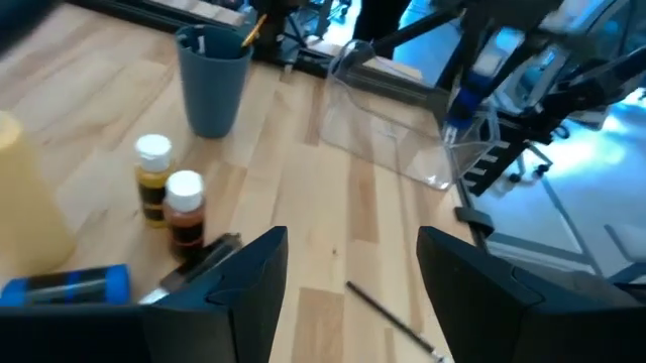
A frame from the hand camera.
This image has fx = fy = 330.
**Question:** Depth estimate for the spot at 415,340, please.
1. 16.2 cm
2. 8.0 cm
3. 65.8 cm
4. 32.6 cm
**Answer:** 4

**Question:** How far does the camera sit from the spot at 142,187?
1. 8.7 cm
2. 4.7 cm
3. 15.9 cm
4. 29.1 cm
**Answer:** 4

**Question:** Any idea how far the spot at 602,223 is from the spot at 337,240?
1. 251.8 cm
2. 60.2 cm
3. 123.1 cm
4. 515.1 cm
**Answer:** 1

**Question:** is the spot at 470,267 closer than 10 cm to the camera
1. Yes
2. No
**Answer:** 1

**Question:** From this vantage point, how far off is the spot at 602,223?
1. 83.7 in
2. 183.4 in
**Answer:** 1

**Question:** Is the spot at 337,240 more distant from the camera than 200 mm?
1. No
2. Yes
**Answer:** 2

